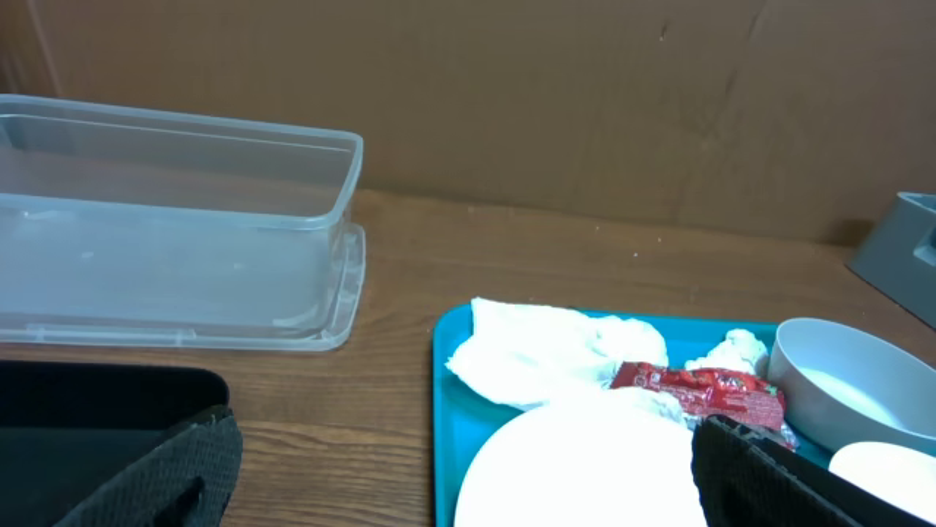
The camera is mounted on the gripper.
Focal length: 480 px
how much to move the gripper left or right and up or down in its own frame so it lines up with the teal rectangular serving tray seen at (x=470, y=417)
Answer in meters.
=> Right: 0.001 meters and down: 0.150 meters.
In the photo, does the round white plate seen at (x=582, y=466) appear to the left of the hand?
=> No.
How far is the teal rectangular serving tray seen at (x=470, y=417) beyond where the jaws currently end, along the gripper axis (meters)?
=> 0.160 meters.
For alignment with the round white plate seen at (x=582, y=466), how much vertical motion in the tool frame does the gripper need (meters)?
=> Down: 0.156 meters.
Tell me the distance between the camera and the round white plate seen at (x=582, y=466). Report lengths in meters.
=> 0.278 meters.
